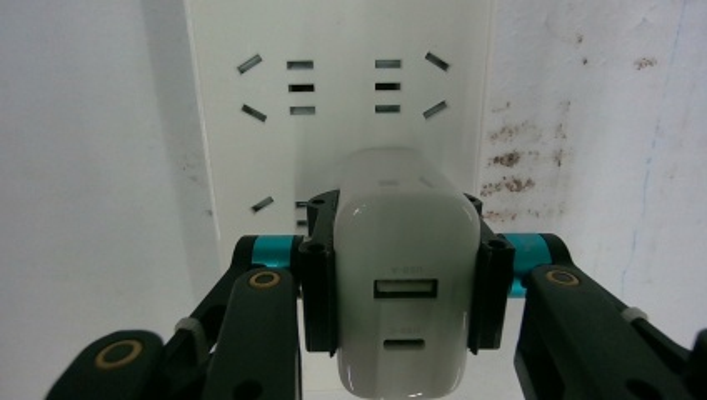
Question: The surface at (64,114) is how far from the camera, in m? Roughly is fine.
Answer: 0.13 m

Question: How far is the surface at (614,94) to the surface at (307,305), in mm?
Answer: 140 mm

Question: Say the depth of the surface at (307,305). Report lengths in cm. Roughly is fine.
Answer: 8 cm

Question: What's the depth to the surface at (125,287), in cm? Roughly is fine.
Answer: 15 cm

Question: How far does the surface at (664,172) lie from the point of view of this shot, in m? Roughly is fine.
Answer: 0.15 m

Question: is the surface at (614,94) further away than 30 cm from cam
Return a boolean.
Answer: false

